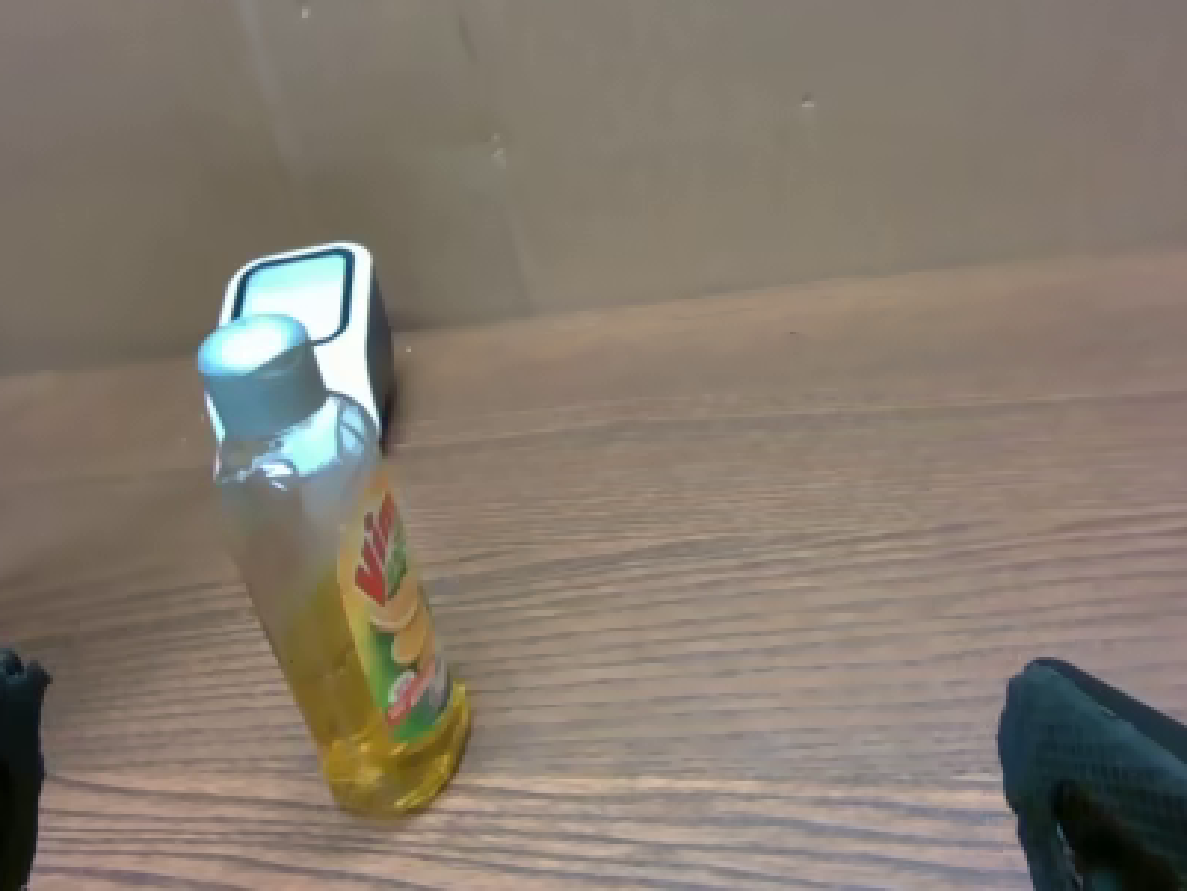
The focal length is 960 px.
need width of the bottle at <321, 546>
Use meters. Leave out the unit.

0.046

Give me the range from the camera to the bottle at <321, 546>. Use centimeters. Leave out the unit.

26.7

